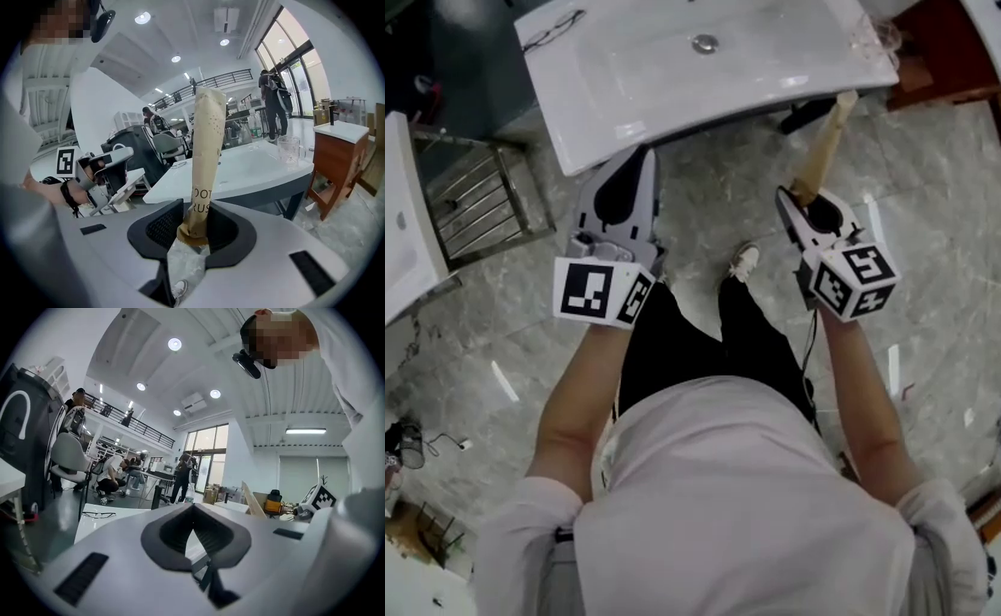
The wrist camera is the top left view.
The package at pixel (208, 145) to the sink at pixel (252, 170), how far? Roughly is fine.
0.32 m
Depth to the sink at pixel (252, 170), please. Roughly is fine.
0.30 m
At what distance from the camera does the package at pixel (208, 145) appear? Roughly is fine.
0.07 m
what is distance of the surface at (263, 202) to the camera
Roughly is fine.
0.25 m
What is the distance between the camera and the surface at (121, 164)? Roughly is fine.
0.20 m
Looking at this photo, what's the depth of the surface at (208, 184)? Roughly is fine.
0.08 m
